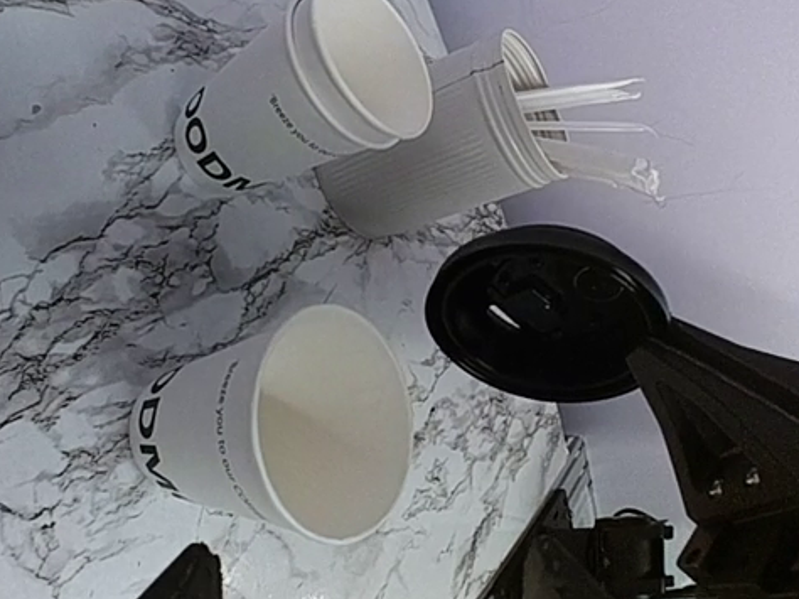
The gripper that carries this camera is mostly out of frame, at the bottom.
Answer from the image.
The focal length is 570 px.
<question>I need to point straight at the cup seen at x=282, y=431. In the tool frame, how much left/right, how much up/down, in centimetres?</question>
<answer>4 centimetres left, 9 centimetres down</answer>
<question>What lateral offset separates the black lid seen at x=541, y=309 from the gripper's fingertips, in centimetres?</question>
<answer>6 centimetres right</answer>
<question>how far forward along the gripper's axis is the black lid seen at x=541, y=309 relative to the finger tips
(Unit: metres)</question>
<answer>0.11 metres</answer>
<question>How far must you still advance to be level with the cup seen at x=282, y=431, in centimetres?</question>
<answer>15 centimetres</answer>
